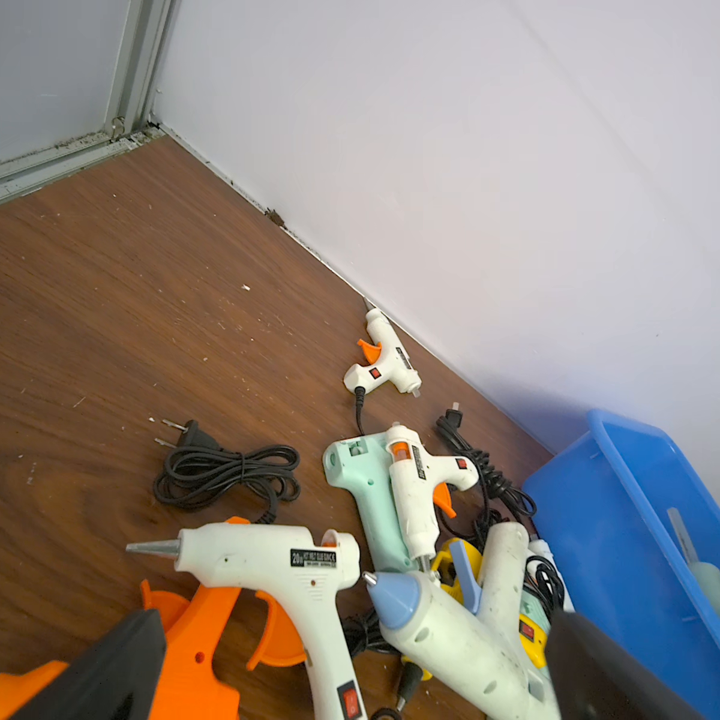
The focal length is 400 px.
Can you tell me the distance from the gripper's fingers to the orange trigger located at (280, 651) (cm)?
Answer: 14.1 cm
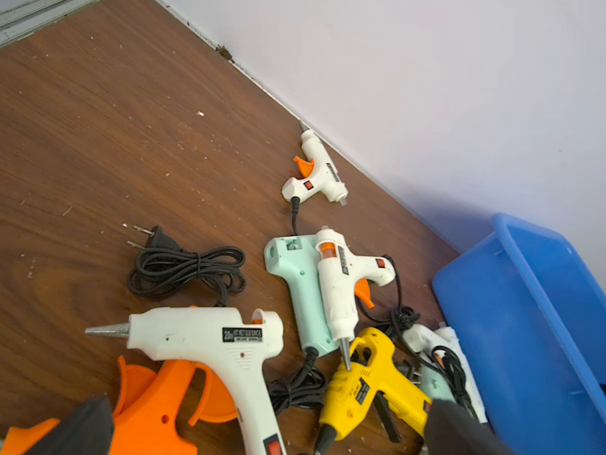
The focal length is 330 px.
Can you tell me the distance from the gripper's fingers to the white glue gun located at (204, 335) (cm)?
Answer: 12.1 cm
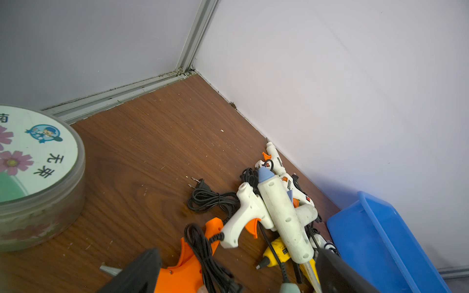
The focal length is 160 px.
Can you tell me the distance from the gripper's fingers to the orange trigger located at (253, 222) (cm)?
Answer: 17.0 cm
